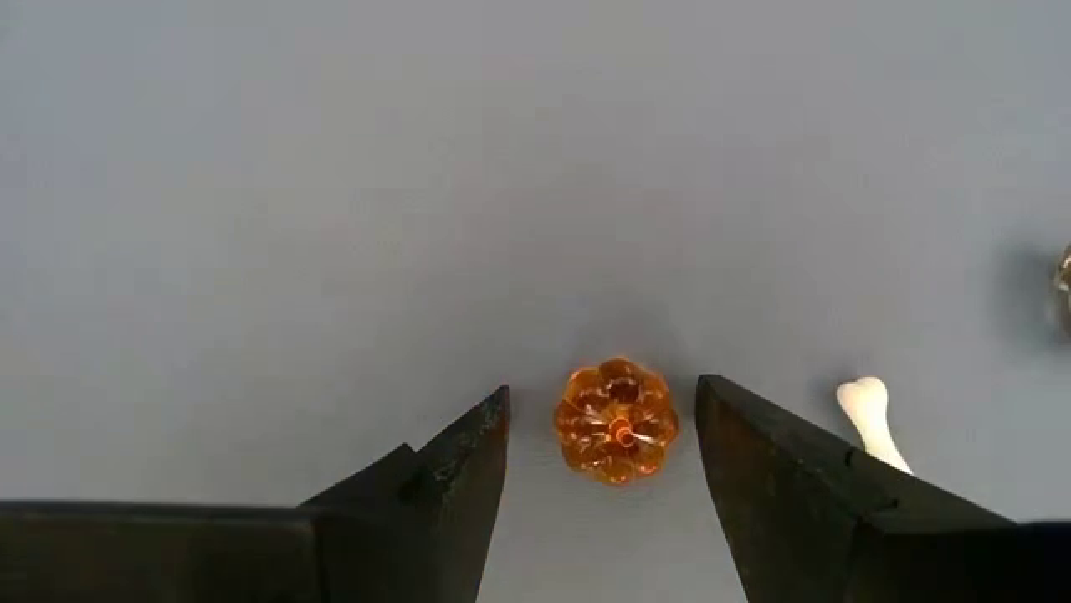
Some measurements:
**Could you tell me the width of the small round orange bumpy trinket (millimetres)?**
23

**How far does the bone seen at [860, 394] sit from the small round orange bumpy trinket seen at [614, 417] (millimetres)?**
49

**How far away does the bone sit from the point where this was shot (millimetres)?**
105

